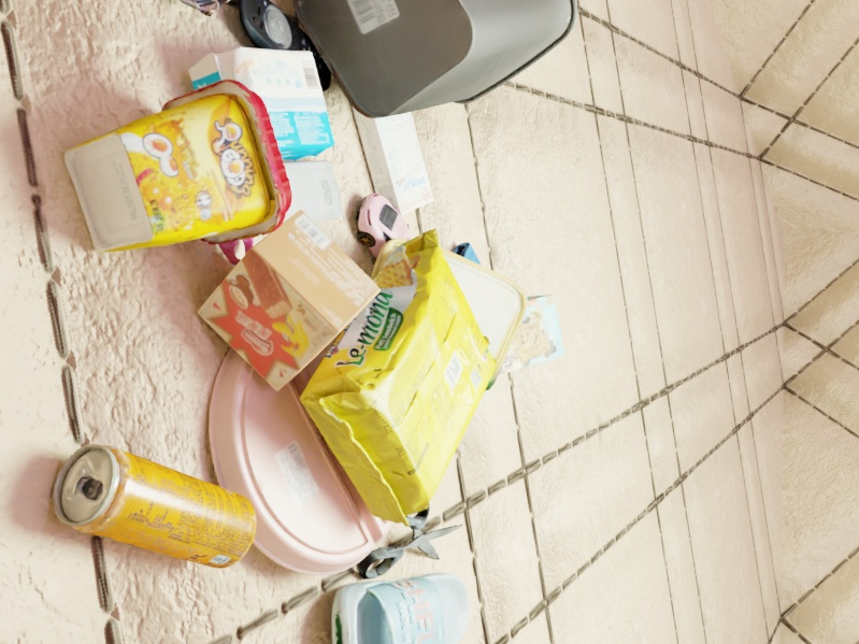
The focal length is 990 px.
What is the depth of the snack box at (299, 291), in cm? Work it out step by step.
Endpoints: (235, 351), (340, 247)
Physical span ≈ 11.9 cm
Span in pixels = √((340 - 235)² + (351 - 247)²) = 148 px
Distance = focal length · physical span / span in pixels = 990 · 11.9 / 148 = 79.6 cm
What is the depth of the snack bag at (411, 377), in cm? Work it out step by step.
Endpoints: (433, 232), (396, 521)
Physical span ≈ 26.2 cm
Span in pixels = √((433 - 396)² + (521 - 232)²) = 291 px
Distance = focal length · physical span / span in pixels = 990 · 26.2 / 291 = 89.1 cm
